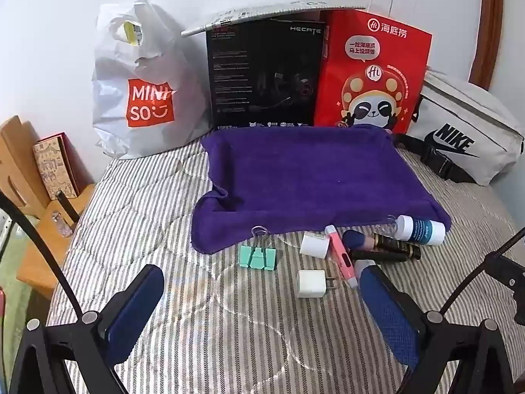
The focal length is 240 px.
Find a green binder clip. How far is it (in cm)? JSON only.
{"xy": [254, 257], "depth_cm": 26.9}
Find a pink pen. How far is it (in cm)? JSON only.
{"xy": [337, 247], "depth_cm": 27.2}
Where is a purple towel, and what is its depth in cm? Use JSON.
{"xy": [284, 179], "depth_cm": 37.0}
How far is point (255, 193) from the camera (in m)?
0.348
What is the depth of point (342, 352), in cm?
19.5
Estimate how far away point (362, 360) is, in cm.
18.5
